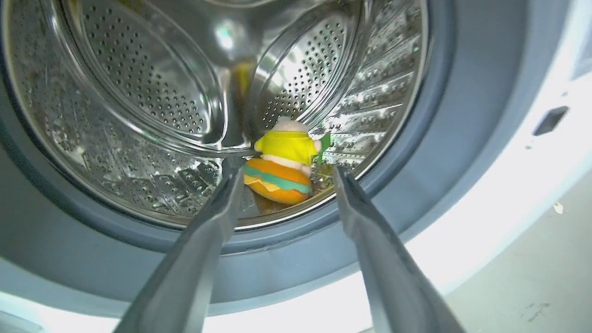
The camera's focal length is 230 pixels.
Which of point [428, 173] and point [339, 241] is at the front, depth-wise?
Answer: Point [428, 173], I think.
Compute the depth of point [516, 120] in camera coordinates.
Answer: Somewhere near 140 millimeters.
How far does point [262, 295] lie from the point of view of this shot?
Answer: Maybe 212 millimeters.
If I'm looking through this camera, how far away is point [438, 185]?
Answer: 203 millimeters from the camera.
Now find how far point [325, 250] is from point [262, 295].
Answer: ~78 millimeters
